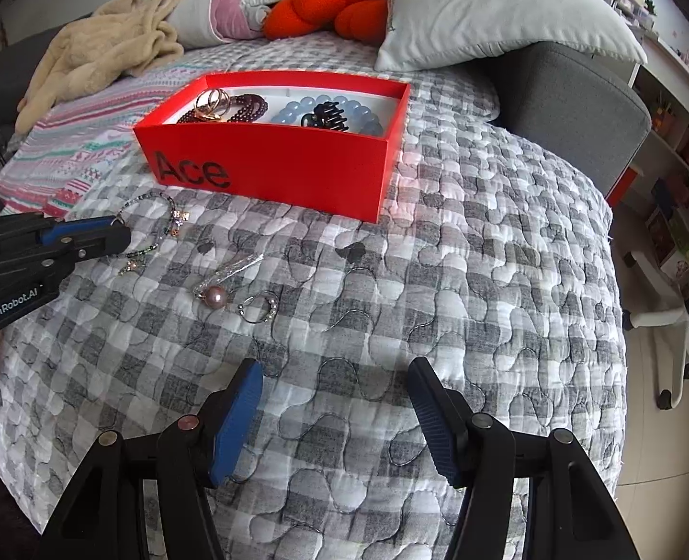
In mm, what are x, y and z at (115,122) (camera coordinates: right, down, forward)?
(-443, -314, 381)

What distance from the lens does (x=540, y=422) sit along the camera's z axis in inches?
4.37

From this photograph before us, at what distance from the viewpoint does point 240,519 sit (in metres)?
0.085

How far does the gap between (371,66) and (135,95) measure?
51.8cm

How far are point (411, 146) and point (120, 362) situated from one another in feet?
0.836

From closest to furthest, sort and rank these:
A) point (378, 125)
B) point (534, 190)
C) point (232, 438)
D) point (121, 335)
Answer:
point (232, 438), point (121, 335), point (378, 125), point (534, 190)

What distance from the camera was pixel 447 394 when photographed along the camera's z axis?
8.9cm

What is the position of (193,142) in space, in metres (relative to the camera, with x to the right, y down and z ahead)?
(-0.094, -0.088, 0.154)

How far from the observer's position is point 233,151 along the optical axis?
15.4cm

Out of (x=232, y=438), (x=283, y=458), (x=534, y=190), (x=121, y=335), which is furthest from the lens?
(x=534, y=190)

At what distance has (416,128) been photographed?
0.783 ft

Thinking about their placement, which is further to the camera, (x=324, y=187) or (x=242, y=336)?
(x=324, y=187)

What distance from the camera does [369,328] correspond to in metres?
0.137

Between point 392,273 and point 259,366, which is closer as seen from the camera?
point 259,366

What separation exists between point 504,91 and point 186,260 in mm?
462

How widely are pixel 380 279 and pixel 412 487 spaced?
0.102 m

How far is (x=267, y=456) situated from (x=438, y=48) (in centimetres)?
46.5

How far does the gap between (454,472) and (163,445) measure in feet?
0.259

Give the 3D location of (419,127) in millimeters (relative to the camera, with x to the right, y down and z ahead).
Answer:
(69, -141, 240)

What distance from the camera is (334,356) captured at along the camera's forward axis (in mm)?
129

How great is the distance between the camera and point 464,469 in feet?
0.197

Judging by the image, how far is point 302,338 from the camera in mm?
133

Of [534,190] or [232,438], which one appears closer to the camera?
[232,438]
